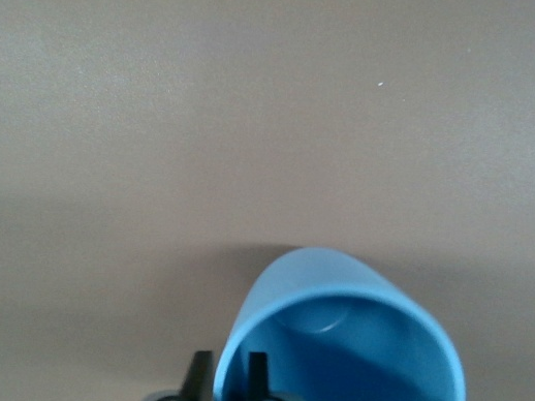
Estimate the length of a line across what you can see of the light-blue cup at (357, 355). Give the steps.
Real size ≈ 7.2 cm
Edge pixels: (221, 355), (457, 355)
Size in pixels = 457 - 221 = 236 px
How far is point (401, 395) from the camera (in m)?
0.143
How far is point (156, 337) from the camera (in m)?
0.230
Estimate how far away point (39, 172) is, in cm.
21.6
